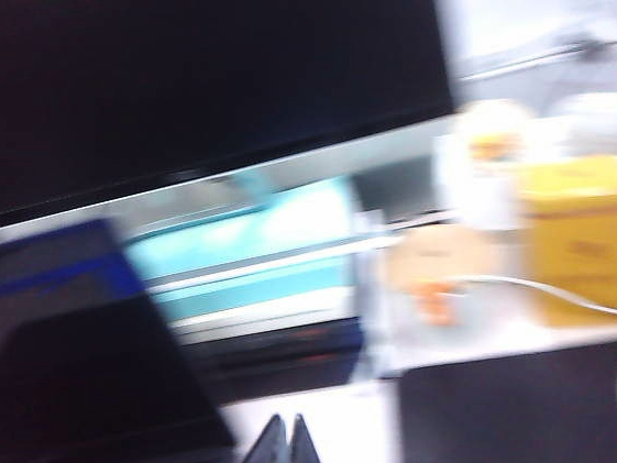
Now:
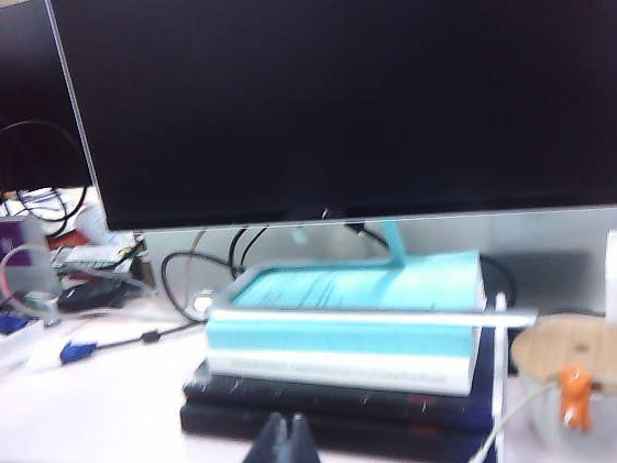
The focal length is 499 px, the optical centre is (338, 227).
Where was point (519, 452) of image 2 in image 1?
[404, 351]
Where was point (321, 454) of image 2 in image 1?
[229, 403]
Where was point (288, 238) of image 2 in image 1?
[150, 199]
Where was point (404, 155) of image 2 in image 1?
[244, 102]
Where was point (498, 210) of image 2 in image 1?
[346, 141]
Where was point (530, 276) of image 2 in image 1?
[392, 186]
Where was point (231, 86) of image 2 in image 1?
[32, 56]
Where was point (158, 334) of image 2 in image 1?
hidden
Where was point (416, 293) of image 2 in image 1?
[288, 232]
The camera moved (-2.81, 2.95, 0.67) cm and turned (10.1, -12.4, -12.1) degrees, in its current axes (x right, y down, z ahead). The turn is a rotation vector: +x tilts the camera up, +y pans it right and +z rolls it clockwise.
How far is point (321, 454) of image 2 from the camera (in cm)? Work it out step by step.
In image 1: (229, 403)
Lens distortion: small
Corrected for the turn = (229, 403) rotated by (-10.1, 12.4, 12.1) degrees = (289, 484)
Parallax in x = 289 - 321 = -32 px
Pixels from centre = 289 - 338 = -49 px
Depth = (focal length × move right - pixels from centre × move ahead) / parallax = (499 × (-2.81) - (-49) × 0.67) / (-32) = (-1402.19 - (-32.83)) / (-32) = -1369.36 / (-32) = 42.8 cm
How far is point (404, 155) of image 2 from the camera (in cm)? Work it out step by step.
In image 1: (244, 102)
Lens distortion: small
Corrected for the turn = (244, 102) rotated by (-10.1, 12.4, 12.1) degrees = (372, 188)
Parallax in y = 188 - 155 = 33 px
Pixels from centre = 188 - 227 = -39 px
Depth = (focal length × move down - pixels from centre × move ahead) / parallax = (499 × 2.95 - (-39) × 0.67) / 33 = (1472.05 - (-26.13)) / 33 = 1498.18 / 33 = 45.4 cm
